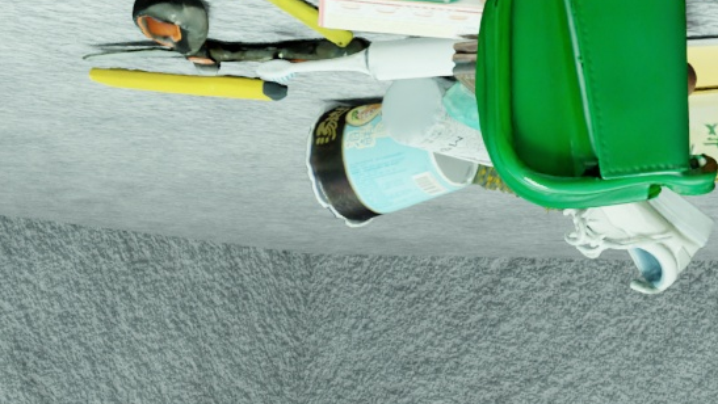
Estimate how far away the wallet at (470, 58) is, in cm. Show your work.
Edge pixels: (452, 65), (693, 67)
Real span across the line of sight ≈ 13.9 cm
Apparent span = √((693 - 452)² + (67 - 65)²) = 241 px
Focal length ≈ 1200 px
Distance from the camera = focal length · real span / apparent span = 1200 · 13.9 / 241 = 69.2 cm
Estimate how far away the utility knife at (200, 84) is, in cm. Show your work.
Edge pixels: (91, 78), (287, 91)
Real span across the line of sight ≈ 14.4 cm
Apparent span = √((287 - 91)² + (91 - 78)²) = 196 px
Distance from the camera = focal length · real span / apparent span = 1200 · 14.4 / 196 = 88.2 cm
